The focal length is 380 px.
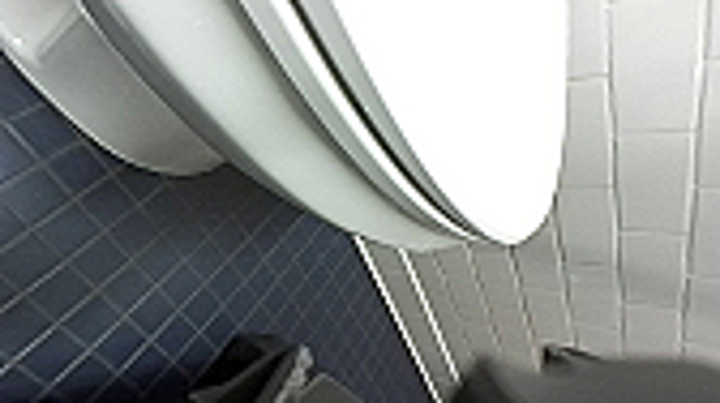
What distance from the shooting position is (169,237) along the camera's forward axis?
556 mm

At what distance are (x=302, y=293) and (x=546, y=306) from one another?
468mm

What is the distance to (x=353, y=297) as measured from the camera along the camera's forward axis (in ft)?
2.94

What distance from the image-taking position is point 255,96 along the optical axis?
16.8cm

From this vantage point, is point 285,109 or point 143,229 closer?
point 285,109

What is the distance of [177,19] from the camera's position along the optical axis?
5.96 inches

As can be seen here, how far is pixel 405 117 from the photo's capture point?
0.523ft

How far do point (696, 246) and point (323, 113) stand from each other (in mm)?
597

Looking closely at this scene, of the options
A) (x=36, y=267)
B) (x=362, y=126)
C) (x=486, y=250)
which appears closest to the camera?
(x=362, y=126)

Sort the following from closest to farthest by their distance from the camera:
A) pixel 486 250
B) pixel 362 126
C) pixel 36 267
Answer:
1. pixel 362 126
2. pixel 36 267
3. pixel 486 250

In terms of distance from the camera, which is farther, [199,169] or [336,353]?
[336,353]

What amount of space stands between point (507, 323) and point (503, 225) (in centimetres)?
64.5

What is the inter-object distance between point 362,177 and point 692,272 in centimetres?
59.0

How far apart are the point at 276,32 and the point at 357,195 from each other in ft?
0.31

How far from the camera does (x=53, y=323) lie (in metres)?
0.45

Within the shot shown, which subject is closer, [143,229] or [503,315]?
[143,229]

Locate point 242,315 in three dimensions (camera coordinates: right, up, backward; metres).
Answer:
(-0.192, -0.176, -0.654)

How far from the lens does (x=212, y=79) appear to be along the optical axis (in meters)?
0.17

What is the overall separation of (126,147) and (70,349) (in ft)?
0.83

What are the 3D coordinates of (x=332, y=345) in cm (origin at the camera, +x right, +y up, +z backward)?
(-4.9, -28.9, -83.5)

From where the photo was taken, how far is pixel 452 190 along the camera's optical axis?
7.50 inches

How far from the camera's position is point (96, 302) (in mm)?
484

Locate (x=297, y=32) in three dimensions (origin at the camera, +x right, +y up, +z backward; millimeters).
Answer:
(-20, 64, -135)
